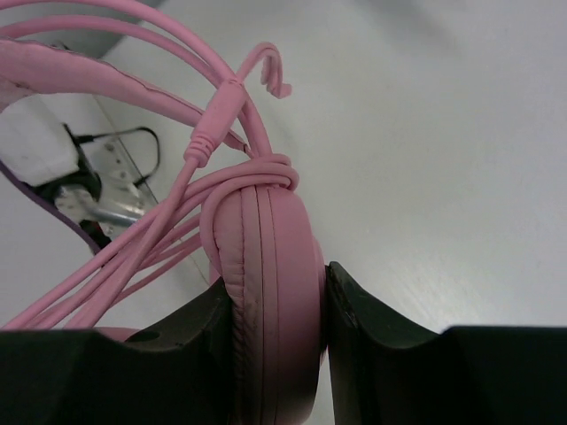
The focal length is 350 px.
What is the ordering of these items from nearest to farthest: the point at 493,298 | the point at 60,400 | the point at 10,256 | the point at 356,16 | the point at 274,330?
the point at 60,400 → the point at 274,330 → the point at 493,298 → the point at 356,16 → the point at 10,256

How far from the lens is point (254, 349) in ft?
0.332

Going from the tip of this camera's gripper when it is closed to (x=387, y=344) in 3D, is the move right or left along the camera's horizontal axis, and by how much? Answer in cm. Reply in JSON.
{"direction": "right", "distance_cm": 1.9}

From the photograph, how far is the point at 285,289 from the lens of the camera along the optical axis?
106 millimetres

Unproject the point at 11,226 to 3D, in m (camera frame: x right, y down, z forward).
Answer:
(-0.442, 0.018, 0.552)

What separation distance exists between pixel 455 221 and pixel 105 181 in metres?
0.437

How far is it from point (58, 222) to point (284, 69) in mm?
413

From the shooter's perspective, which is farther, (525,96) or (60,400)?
(525,96)

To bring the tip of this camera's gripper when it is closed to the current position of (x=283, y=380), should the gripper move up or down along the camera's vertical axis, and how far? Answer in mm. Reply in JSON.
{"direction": "down", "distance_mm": 26}

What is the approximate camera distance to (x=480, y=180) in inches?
15.71

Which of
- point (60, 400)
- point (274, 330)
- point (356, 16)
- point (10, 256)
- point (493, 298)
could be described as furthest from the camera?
point (10, 256)

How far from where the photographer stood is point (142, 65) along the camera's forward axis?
553 millimetres

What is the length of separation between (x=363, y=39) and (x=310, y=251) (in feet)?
1.447

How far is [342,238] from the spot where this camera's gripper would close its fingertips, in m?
0.287

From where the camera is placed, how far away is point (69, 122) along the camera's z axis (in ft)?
1.847

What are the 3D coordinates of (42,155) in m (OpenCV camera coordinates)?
(-0.233, -0.056, 0.327)

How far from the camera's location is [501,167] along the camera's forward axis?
1.297 feet

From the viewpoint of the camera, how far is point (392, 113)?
0.439 metres

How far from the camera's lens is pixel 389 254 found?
410 millimetres

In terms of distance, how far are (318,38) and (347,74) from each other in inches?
2.86

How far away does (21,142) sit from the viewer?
0.308 m

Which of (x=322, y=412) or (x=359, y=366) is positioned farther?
(x=322, y=412)

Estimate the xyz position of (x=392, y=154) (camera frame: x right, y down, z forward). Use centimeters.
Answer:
(12.9, -7.4, 43.0)

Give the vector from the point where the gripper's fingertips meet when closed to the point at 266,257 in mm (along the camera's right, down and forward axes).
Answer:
(-5, -10, -40)

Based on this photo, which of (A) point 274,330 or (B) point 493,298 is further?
(B) point 493,298

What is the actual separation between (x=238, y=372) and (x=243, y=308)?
0.021m

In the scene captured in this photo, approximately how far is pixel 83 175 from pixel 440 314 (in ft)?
1.379
